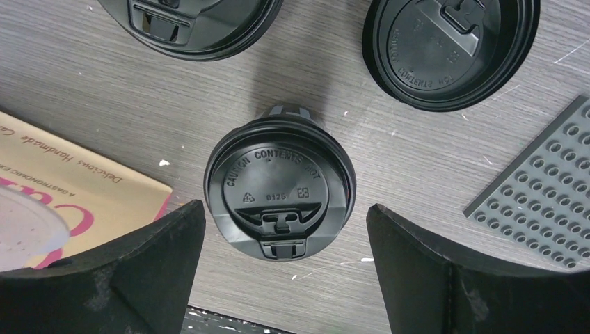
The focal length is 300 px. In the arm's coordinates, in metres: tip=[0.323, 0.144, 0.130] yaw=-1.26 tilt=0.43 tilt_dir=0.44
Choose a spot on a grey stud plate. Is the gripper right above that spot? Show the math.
Grey stud plate: at (531, 205)
Going straight down, the gripper lands at: (287, 190)
Offset right in the picture: about 0.211 m
Offset up in the picture: about -0.059 m
Picture right, in the arm's axes = (cos(yaw), sin(yaw)) = (cos(-1.26), sin(-1.26)) = (0.306, -0.952)
Picture up, in the arm's axes = (-sin(yaw), cos(yaw)) = (0.952, 0.306)
Move = offset right * picture right + offset up * picture up = 0.211 * (0.306, -0.952) + (-0.059) * (0.952, 0.306) = (0.008, -0.219) m
New position = tip + move = (0.323, 0.144) + (0.008, -0.219) = (0.331, -0.075) m
Length of the move = sqrt(0.008^2 + (-0.219)^2) = 0.219 m
Lined up (within 0.02 m)? 0.219 >= 0.02, so no
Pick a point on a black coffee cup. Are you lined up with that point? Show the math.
Black coffee cup: at (281, 179)
Going straight down, the gripper lands at: (287, 190)
Offset right in the picture: about -0.003 m
Offset up in the picture: about 0.007 m
Picture right, in the arm's axes = (cos(yaw), sin(yaw)) = (cos(-1.26), sin(-1.26)) = (0.306, -0.952)
Picture up, in the arm's axes = (-sin(yaw), cos(yaw)) = (0.952, 0.306)
Move = offset right * picture right + offset up * picture up = -0.003 * (0.306, -0.952) + 0.007 * (0.952, 0.306) = (0.006, 0.005) m
New position = tip + move = (0.323, 0.144) + (0.006, 0.005) = (0.329, 0.149) m
Length of the move = sqrt(0.006^2 + 0.005^2) = 0.008 m
Lined up (within 0.02 m)? 0.008 < 0.02, so yes
